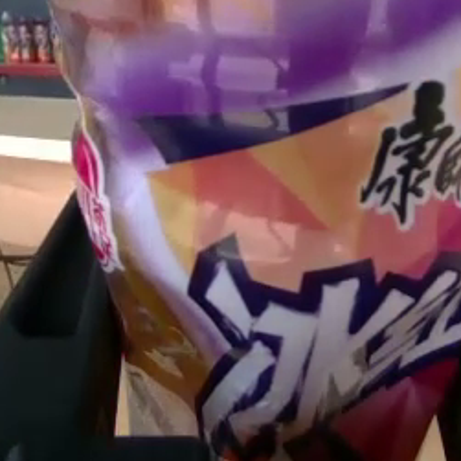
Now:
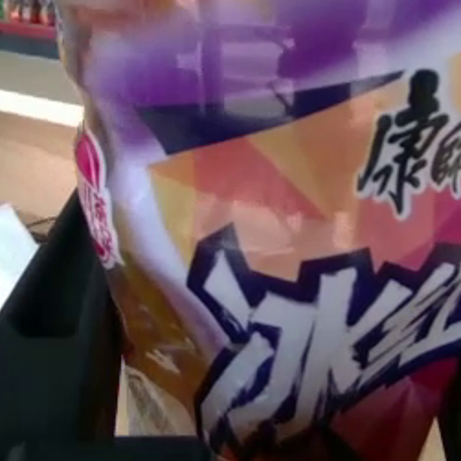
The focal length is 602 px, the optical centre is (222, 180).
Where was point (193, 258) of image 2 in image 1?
on the gripper
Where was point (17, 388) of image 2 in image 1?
on the gripper
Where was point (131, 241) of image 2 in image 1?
on the gripper
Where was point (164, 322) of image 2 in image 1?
on the gripper
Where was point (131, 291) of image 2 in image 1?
on the gripper
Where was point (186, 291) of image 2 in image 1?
on the gripper
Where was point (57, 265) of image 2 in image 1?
on the gripper
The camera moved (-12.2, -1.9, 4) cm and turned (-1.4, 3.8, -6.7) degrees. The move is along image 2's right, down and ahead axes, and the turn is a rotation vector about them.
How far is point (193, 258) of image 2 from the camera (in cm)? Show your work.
Same point in image 1: it moves with the camera, so can't triangulate
Estimated depth ≈ 7.0 cm
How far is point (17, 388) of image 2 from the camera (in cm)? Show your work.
Same point in image 1: it moves with the camera, so can't triangulate
Estimated depth ≈ 7.2 cm
